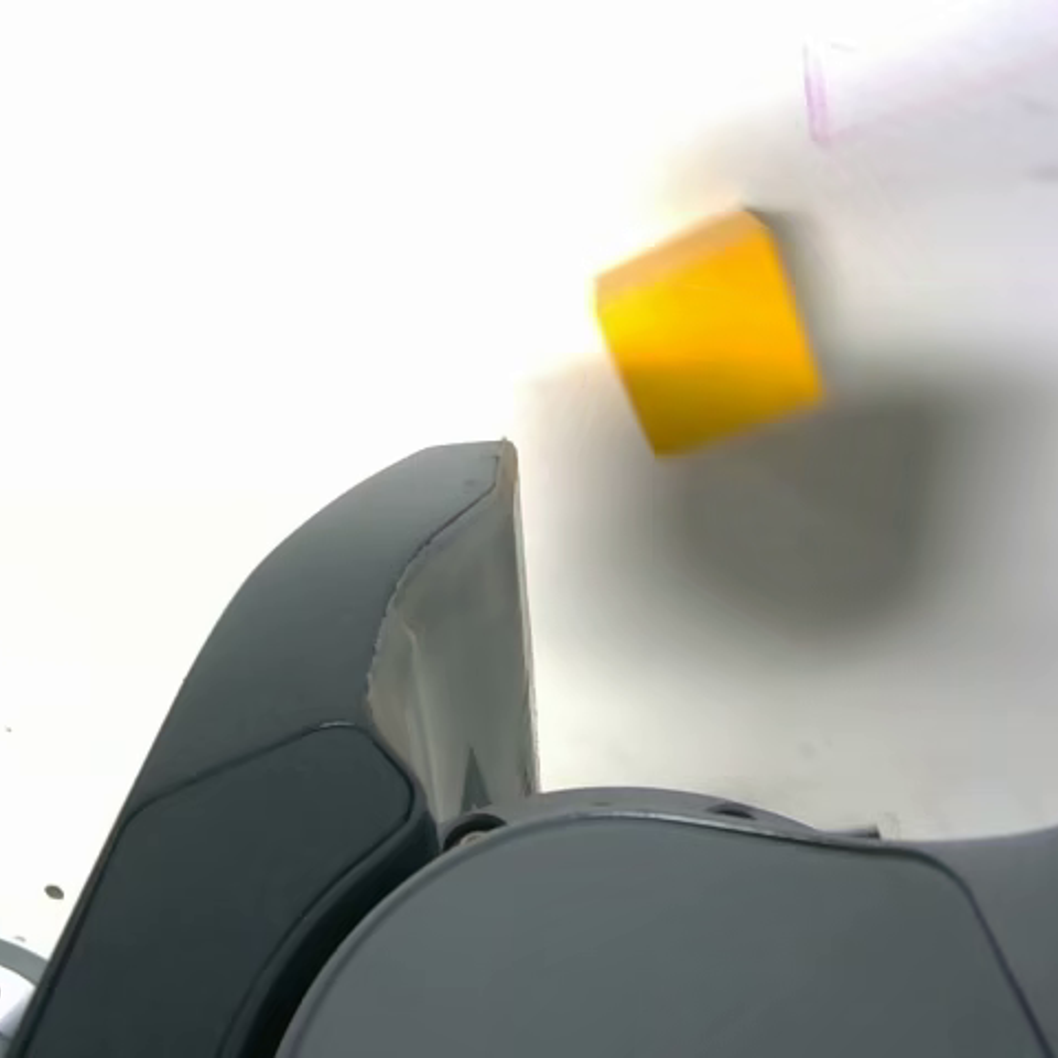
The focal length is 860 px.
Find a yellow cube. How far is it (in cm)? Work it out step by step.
Pixel: (702, 329)
Endpoints: (672, 241), (739, 430)
Size in the image = √((739 - 672)² + (430 - 241)²) = 201 px
Actual size ≈ 4.7 cm
Depth = focal length · actual size / size in the image = 860 · 4.7 / 201 = 20.1 cm
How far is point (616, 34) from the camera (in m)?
0.196
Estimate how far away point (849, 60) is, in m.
0.193
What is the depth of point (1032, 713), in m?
0.263
